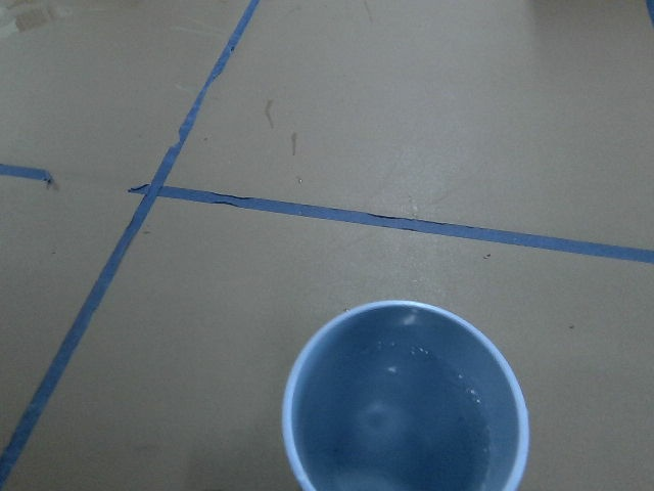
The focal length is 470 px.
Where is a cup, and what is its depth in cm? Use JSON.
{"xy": [403, 399], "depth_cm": 22.4}
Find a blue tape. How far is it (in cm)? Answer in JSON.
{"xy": [202, 196], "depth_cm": 34.3}
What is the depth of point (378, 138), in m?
0.373
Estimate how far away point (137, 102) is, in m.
0.406
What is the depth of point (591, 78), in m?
0.408
